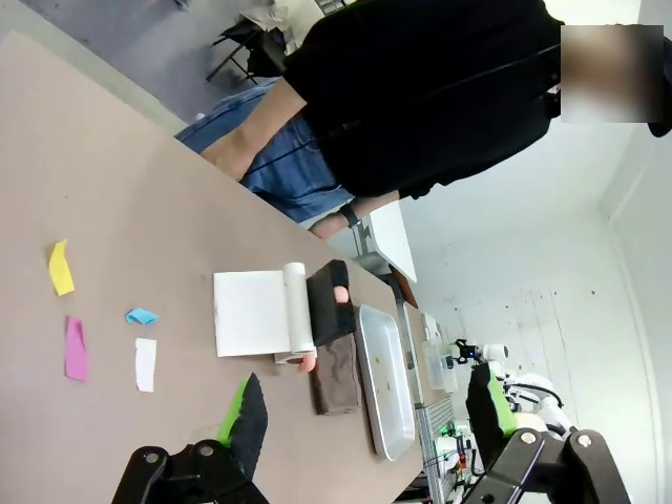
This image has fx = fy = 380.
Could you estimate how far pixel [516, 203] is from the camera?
3.4 m
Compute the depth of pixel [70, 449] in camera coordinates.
0.2 m
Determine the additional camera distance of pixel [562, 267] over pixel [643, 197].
0.9 m
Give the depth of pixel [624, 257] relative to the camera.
3.0 m
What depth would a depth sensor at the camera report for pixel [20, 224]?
0.2 m
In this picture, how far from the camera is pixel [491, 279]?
3.6 m
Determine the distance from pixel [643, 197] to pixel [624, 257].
0.8 m
